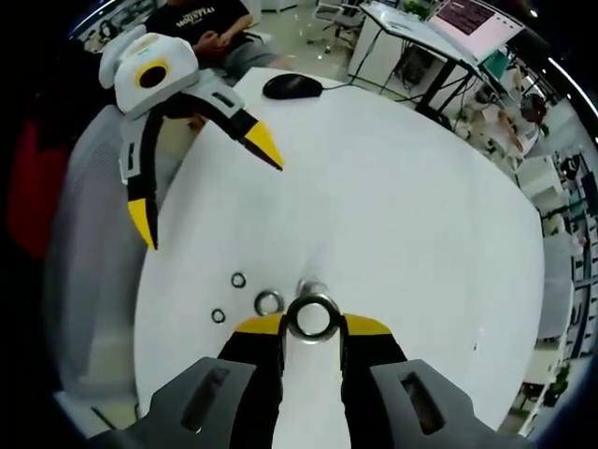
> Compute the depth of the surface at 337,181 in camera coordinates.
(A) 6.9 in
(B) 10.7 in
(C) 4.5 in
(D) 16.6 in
(B)
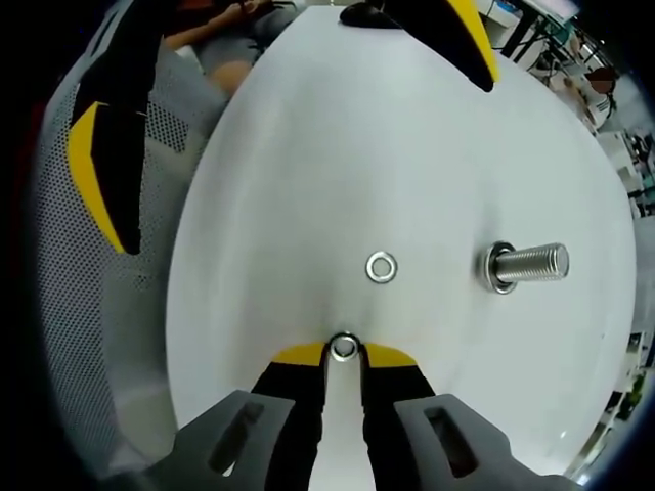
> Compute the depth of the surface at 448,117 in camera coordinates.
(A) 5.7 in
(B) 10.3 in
(A)
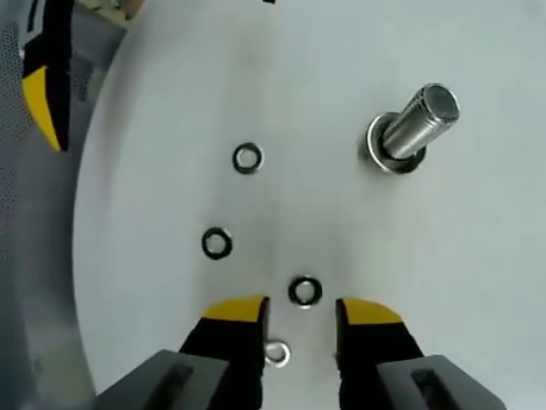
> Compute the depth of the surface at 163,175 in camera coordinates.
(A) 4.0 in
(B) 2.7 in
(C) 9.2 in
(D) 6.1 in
(D)
